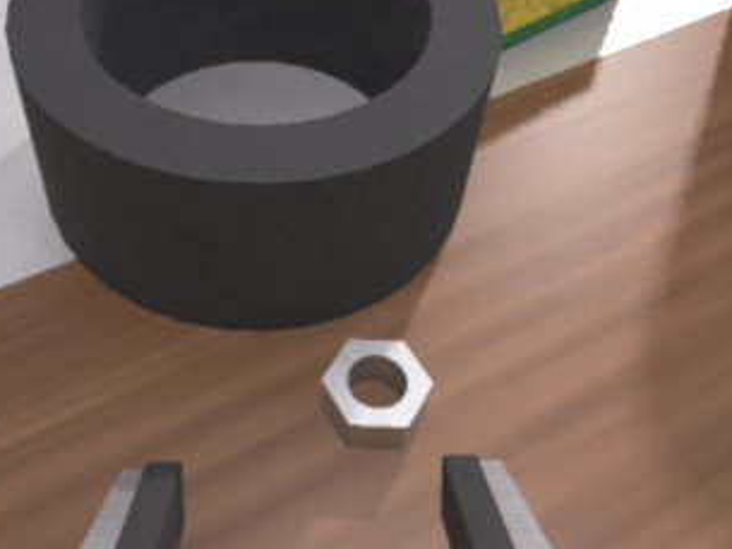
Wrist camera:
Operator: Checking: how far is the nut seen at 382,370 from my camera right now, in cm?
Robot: 19.0cm, roughly.
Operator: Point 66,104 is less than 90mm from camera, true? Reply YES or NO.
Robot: NO
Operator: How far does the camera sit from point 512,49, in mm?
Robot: Estimated at 265mm.
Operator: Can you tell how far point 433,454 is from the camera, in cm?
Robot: Close to 18.5cm.
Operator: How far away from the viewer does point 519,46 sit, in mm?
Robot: 266mm.
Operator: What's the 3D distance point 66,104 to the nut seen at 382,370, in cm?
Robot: Around 8.3cm, point to point.
